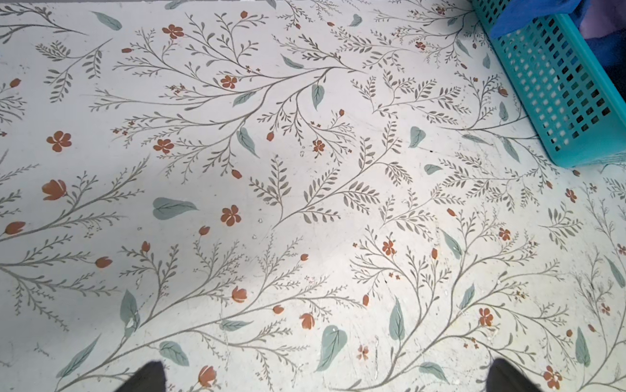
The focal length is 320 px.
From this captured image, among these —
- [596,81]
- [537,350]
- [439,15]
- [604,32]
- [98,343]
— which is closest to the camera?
[98,343]

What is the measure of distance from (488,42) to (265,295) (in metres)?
0.461

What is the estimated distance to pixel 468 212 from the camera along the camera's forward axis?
33.4 centimetres

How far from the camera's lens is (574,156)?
1.199 ft

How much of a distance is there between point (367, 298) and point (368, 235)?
0.052 m

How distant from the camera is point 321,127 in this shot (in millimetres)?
330

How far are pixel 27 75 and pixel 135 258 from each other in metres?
0.176

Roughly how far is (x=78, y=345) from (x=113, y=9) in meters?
0.285

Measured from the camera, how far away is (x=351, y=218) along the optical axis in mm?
298

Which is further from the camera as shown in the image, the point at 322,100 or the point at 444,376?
the point at 322,100

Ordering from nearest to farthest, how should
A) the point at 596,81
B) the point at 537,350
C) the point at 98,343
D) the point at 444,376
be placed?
1. the point at 98,343
2. the point at 444,376
3. the point at 537,350
4. the point at 596,81

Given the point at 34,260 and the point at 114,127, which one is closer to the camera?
the point at 34,260

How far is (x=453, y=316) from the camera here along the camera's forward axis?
0.284m

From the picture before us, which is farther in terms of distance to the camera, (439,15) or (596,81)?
(439,15)

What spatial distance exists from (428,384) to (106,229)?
0.886 ft

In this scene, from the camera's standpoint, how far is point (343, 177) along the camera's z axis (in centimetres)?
31.3

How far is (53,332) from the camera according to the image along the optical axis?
21.3cm

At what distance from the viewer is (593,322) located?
0.319 metres

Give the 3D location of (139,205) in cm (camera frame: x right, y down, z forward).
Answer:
(-13.4, 0.7, 25.7)

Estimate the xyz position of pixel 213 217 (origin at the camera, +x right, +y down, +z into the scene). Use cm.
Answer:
(-8.1, 1.6, 26.8)

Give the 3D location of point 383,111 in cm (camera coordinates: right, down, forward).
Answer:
(7.9, -8.9, 36.1)

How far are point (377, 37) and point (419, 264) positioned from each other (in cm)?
27.1

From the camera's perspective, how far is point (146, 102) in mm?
293
